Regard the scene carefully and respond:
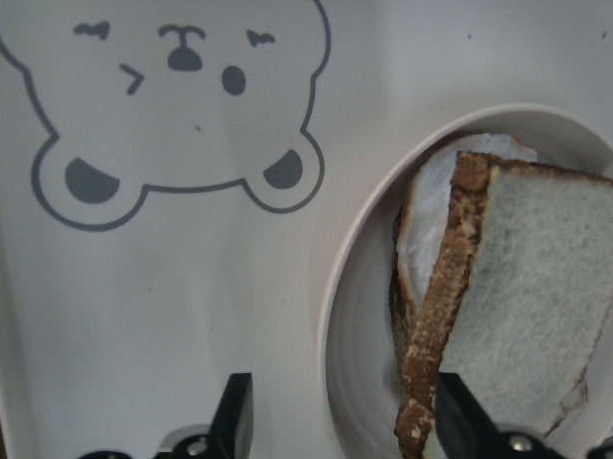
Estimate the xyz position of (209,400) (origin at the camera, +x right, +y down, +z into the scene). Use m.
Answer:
(-0.041, 0.072, 0.193)

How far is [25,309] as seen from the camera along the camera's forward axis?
0.532 ft

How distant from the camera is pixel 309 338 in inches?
8.14

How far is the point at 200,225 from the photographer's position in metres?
0.182

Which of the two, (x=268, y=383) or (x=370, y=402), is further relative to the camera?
(x=370, y=402)

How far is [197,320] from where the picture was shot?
18.6 cm

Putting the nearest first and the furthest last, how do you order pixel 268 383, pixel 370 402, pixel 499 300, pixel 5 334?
pixel 5 334 → pixel 499 300 → pixel 268 383 → pixel 370 402

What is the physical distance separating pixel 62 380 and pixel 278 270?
0.092 m

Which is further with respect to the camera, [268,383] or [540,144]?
[540,144]

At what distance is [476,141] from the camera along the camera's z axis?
19.9cm

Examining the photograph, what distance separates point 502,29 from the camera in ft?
0.732

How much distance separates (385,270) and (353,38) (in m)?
0.104

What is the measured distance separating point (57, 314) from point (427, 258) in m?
0.145

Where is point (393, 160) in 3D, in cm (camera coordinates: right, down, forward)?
(4.0, -3.2, 21.1)

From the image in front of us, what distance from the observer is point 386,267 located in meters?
0.216

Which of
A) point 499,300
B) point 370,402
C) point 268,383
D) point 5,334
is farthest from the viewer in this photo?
point 370,402

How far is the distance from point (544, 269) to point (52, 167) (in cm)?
19.2

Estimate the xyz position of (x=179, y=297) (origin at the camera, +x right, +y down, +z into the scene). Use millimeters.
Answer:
(-51, 27, 182)

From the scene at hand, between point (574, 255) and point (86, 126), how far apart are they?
20.1 cm

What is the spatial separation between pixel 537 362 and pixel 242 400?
0.140 meters

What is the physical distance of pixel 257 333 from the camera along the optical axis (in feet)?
0.646

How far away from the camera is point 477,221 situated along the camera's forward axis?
0.161 m

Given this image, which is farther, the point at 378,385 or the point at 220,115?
the point at 378,385
